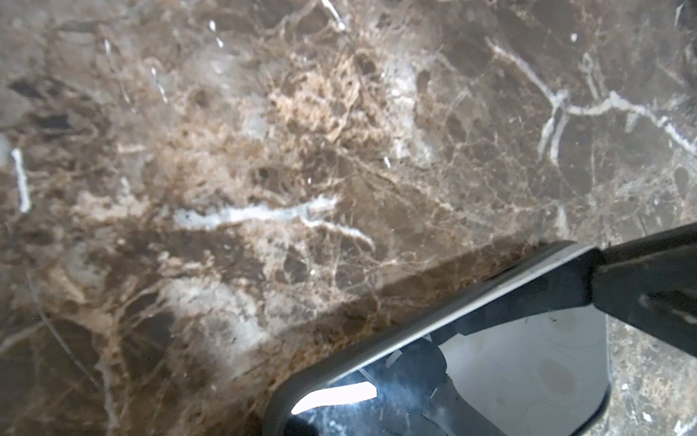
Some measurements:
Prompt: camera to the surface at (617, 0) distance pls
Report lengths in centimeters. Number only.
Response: 20.9

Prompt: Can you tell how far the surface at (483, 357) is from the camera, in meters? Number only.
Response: 0.129

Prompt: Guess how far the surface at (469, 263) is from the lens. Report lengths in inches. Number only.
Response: 5.6

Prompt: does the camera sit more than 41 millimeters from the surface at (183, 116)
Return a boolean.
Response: true

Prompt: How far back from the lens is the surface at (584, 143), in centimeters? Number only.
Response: 18.8

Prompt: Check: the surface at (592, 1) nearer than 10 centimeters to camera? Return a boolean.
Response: false

